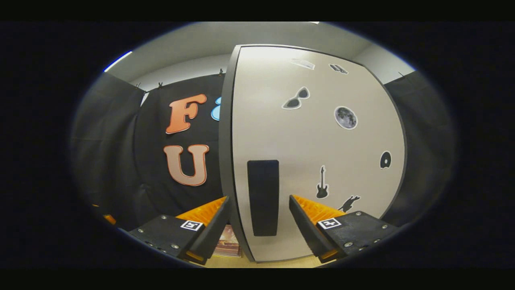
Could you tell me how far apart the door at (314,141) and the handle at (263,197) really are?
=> About 4.3 in.
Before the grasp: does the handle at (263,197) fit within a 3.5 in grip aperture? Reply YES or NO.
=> YES.
